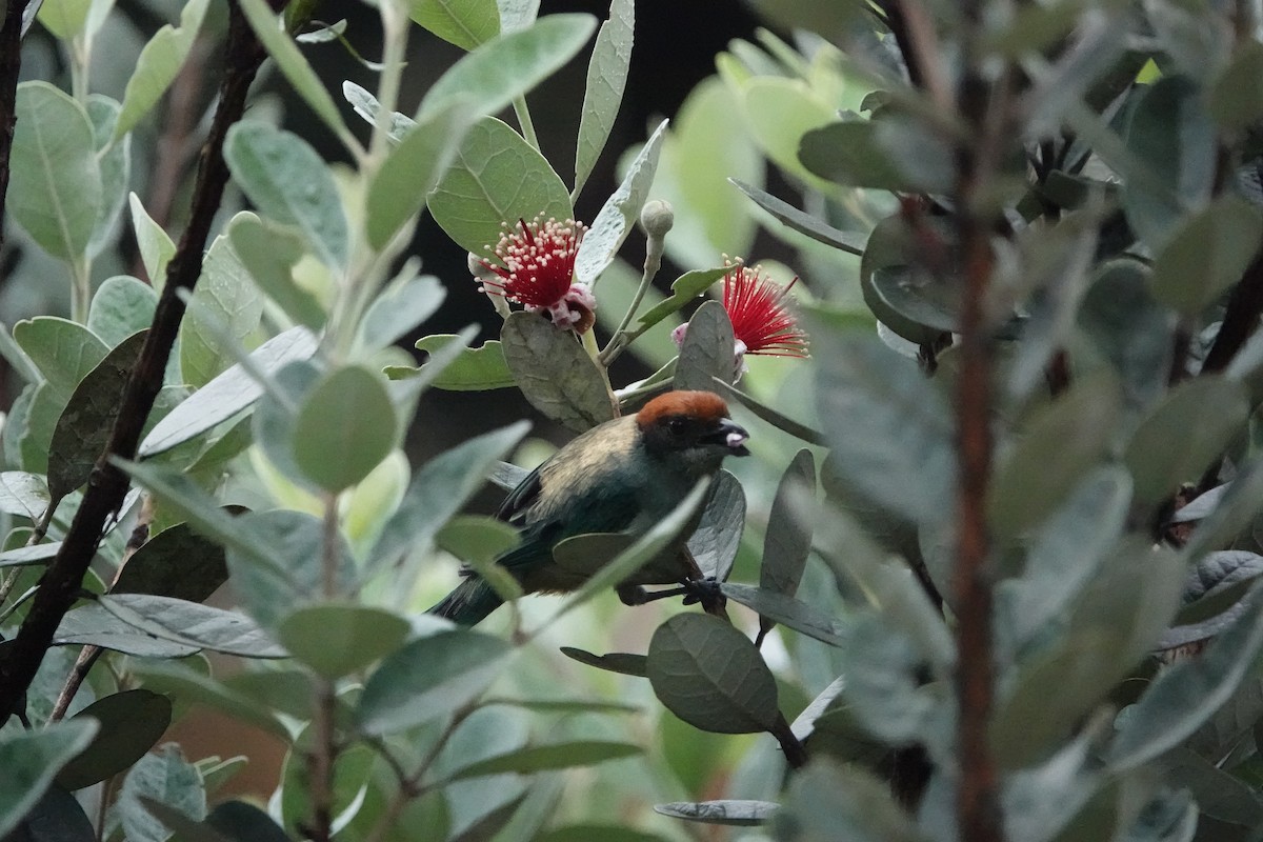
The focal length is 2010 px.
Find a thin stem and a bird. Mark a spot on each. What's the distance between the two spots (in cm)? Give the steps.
Thin stem: at (636, 302), depth: about 61.9 cm
Bird: at (608, 499), depth: about 77.3 cm
Offset across the image: about 6.7 cm
Depth offset = 77.3 - 61.9 = 15.4 cm
Total distance = sqrt(offset across the image^2 + depth offset^2) = sqrt(6.7^2 + 15.4^2) = 16.8 cm
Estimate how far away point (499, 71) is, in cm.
46.4
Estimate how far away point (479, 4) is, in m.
0.594
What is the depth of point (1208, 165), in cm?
47.4
